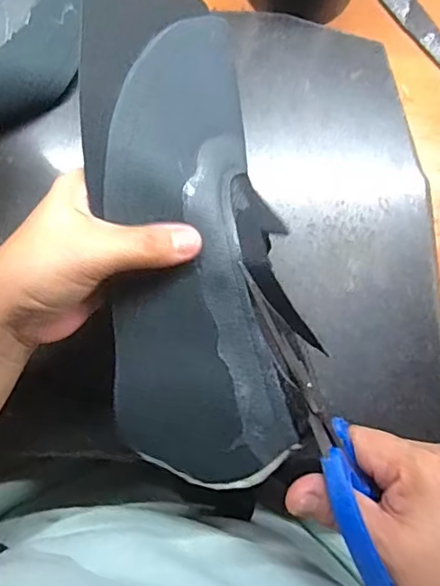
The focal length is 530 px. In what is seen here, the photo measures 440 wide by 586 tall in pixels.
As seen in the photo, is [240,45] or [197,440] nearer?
[197,440]

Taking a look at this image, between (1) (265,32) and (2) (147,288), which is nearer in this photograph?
(2) (147,288)

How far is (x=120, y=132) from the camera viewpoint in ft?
0.89

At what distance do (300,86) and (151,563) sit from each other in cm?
33.0

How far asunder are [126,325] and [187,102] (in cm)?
12.8

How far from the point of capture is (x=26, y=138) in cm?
37.7

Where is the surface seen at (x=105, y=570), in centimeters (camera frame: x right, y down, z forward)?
(-6.4, 14.9, 30.6)

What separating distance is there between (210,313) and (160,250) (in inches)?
1.71

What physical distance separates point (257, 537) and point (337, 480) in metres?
0.11

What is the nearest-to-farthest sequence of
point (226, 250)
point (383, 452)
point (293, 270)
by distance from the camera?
point (226, 250), point (383, 452), point (293, 270)

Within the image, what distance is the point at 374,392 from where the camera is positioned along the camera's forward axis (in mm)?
371

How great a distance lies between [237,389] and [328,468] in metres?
0.06

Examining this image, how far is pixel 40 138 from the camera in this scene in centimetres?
37.9

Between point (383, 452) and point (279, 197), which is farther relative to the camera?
point (279, 197)

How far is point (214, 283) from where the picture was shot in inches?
10.85

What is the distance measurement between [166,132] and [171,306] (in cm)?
9.2

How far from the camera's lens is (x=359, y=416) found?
370 mm

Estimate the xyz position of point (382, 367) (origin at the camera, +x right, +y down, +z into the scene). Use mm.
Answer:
(106, 47, 373)

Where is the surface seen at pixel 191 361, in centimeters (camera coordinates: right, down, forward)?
(-1.6, 3.5, 28.5)

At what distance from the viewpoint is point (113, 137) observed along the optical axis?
27.1cm

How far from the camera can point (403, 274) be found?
1.253ft

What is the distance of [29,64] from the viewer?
1.117 feet

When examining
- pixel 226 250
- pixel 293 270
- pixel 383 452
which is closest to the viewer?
pixel 226 250
